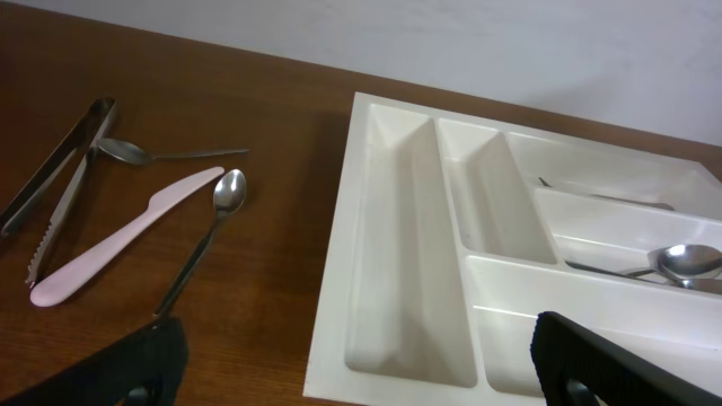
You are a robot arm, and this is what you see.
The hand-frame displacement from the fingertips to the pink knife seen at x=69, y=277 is 18.9 cm left, 7.4 cm down and 11.8 cm forward.
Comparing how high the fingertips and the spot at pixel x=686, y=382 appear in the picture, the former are higher.
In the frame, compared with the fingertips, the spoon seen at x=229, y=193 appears higher.
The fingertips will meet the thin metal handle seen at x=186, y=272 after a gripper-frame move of 12.5 cm left, 8.6 cm down and 14.2 cm forward.
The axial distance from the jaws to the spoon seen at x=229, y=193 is 20.9 cm.
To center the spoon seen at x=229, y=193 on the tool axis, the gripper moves 11.1 cm left and 5.5 cm down.
